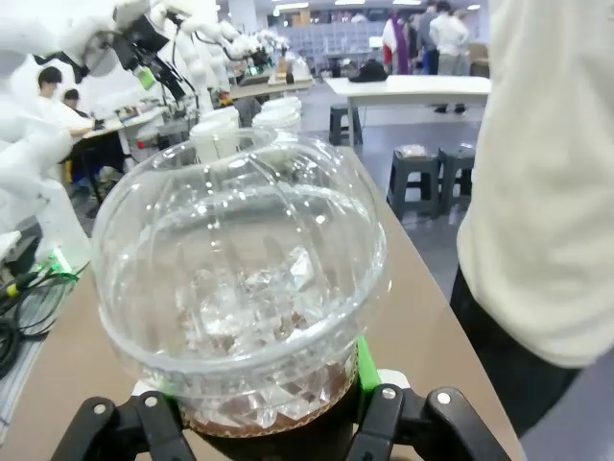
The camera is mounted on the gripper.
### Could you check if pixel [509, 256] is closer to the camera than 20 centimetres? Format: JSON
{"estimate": false}

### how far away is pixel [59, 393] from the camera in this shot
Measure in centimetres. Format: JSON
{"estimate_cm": 33.8}

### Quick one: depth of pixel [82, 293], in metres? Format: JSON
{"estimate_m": 0.513}

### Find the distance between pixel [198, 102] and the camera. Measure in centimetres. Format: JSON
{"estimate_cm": 221.8}

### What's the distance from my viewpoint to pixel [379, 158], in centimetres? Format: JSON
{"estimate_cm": 316.4}

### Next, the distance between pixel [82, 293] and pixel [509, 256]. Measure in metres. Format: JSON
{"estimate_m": 0.662}

